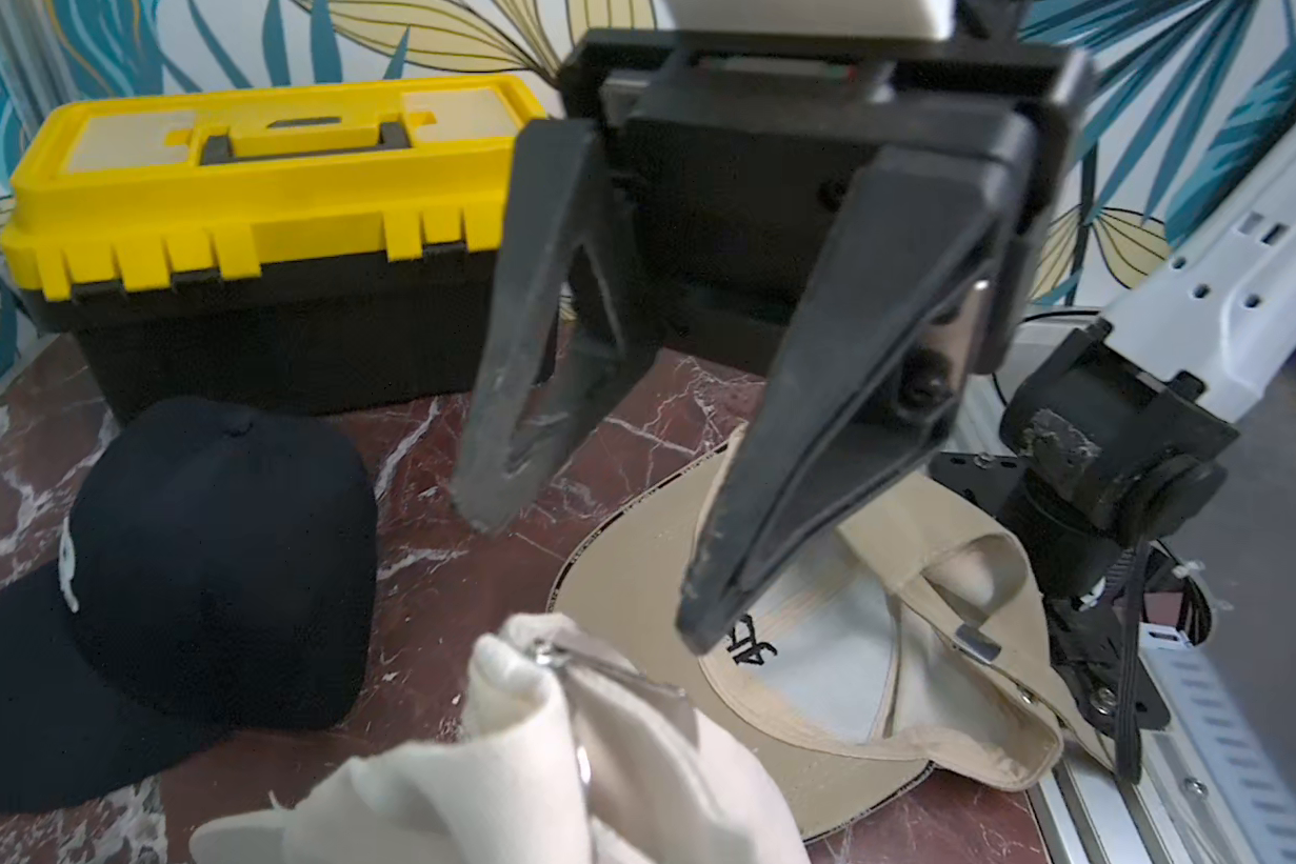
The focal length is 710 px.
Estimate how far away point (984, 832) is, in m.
0.346
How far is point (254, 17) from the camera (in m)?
0.576
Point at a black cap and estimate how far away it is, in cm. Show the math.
Location: (191, 628)
Endpoints: (97, 462), (189, 756)
Size in pixels = sqrt((189 - 97)^2 + (756 - 462)^2) = 308 px
Physical size ≈ 14.8 cm
Distance from the camera = focal length * physical size / size in pixels = 710 * 14.8 / 308 = 34.1 cm
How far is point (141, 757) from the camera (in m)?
0.357
